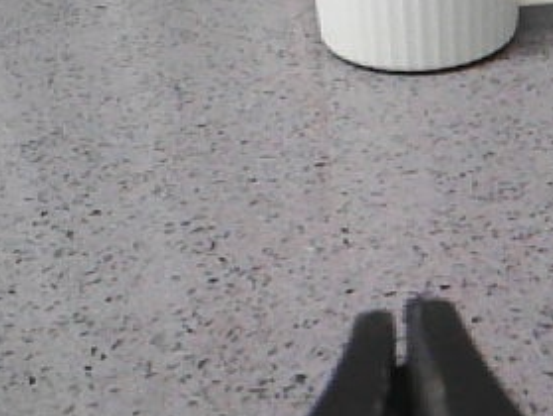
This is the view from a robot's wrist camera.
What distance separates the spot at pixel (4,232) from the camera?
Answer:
11.4 inches
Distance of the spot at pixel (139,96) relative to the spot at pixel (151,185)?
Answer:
2.4 inches
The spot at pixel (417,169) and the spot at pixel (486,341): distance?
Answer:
3.1 inches
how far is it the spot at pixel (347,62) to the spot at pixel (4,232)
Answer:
5.4 inches
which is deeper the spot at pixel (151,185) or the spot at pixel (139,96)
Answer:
the spot at pixel (139,96)
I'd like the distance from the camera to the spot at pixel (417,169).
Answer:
11.5 inches
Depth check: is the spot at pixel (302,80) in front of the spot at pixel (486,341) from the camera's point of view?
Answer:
no
